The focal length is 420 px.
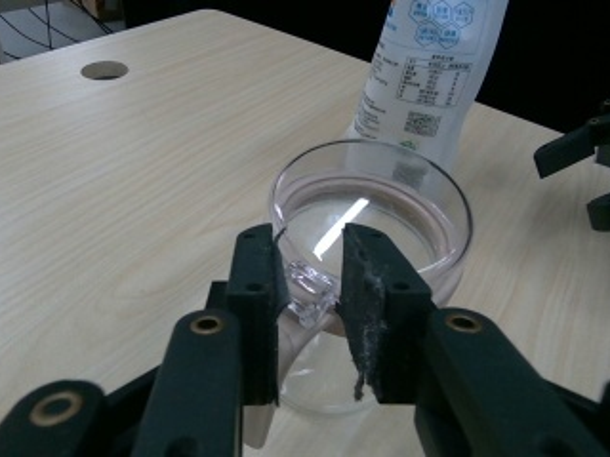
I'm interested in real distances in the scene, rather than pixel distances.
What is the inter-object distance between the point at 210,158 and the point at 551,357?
0.909ft

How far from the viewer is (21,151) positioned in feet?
1.04

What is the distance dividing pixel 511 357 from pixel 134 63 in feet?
1.63

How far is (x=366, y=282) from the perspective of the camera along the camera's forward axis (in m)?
0.09

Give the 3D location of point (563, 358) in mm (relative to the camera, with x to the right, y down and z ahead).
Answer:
(150, 76, 250)

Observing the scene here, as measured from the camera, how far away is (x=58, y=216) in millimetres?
273

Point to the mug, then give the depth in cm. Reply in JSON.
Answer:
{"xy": [387, 204], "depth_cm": 18.7}

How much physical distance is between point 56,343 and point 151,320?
0.05m

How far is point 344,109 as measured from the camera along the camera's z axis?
44.0 cm

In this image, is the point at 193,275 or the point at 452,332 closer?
the point at 452,332

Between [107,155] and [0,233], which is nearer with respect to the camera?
[0,233]

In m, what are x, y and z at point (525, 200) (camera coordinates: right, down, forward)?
(0.186, -0.023, 0.362)

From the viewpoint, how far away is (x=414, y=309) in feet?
0.27

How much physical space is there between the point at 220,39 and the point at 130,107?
212 millimetres

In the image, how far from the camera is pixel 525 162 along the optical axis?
1.337 ft

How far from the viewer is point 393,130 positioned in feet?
0.91

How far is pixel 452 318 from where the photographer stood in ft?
0.25

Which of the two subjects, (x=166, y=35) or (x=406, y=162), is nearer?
(x=406, y=162)
